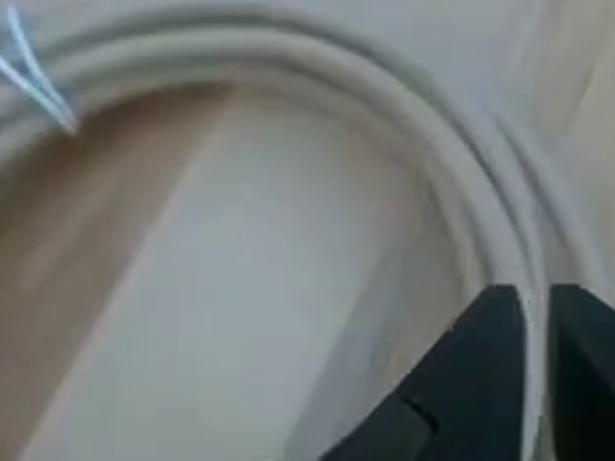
What's the depth of pixel (263, 271) in this frame?
A: 176.3 centimetres
B: 37.8 centimetres
C: 17.5 centimetres
D: 81.6 centimetres
C

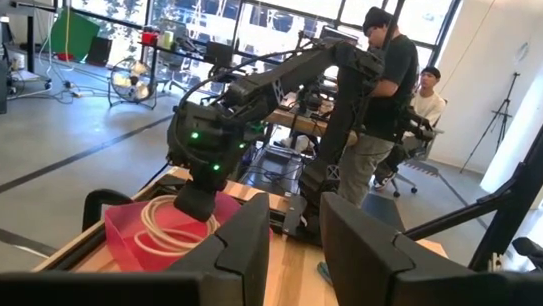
What's the depth of pixel (542, 48) in this frame?
A: 652.9 centimetres
B: 1088.4 centimetres
C: 235.0 centimetres
D: 391.7 centimetres
D

